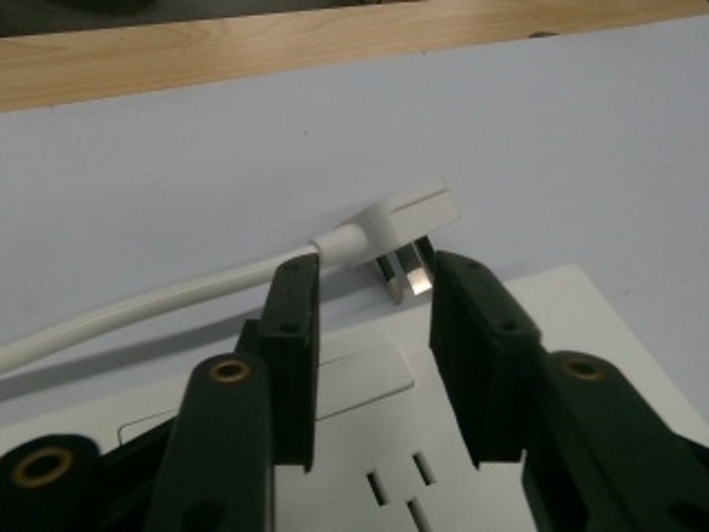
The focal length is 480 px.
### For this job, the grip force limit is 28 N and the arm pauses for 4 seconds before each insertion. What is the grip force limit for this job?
The grip force limit is 28 N.

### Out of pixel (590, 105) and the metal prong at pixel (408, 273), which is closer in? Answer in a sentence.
The nearer one is the metal prong at pixel (408, 273).

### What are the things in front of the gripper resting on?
A pale, flat tabletop

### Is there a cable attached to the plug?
Yes, there is.

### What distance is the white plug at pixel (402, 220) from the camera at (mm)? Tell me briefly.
About 154 mm.

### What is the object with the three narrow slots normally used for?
It is normally used to supply electricity to devices that are plugged into it.

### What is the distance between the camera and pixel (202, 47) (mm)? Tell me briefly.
About 287 mm from the camera.

